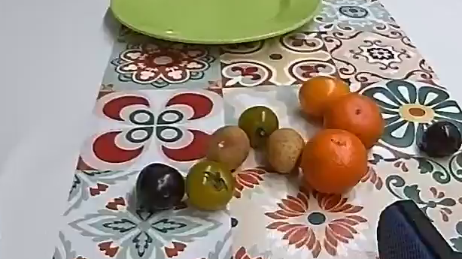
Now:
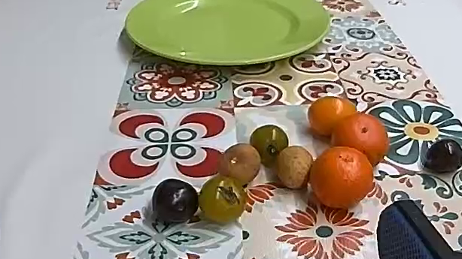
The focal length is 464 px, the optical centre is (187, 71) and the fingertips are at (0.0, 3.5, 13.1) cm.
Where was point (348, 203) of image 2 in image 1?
[341, 189]
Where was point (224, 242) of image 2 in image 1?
[212, 230]
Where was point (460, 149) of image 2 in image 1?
[457, 131]
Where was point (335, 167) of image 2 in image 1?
[328, 150]
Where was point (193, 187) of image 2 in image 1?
[178, 172]
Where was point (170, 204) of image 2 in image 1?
[155, 190]
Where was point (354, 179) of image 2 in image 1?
[347, 163]
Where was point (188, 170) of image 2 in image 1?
[174, 153]
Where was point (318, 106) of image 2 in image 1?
[309, 86]
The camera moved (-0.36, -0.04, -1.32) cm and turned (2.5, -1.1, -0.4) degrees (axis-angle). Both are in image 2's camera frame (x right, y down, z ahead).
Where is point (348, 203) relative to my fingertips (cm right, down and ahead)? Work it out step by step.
In image 1: (341, 189)
Lens distortion: too large to triangulate
Depth by eye ≈ 25.9 cm
Right of the camera ≈ 9.7 cm
Down from the camera ≈ 8.0 cm
Offset = (right, down, depth) − fingertips = (9.7, 8.0, 25.9) − (0.0, 3.5, 13.1) = (9.7, 4.5, 12.8) cm
Between the fingers? no
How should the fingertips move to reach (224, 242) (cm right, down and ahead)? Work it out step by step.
In image 1: (212, 230)
Lens distortion: too large to triangulate
Depth by eye ≈ 25.5 cm
Right of the camera ≈ 2.2 cm
Down from the camera ≈ 9.9 cm
Offset = (right, down, depth) − fingertips = (2.2, 9.9, 25.5) − (0.0, 3.5, 13.1) = (2.2, 6.4, 12.4) cm
Between the fingers? no
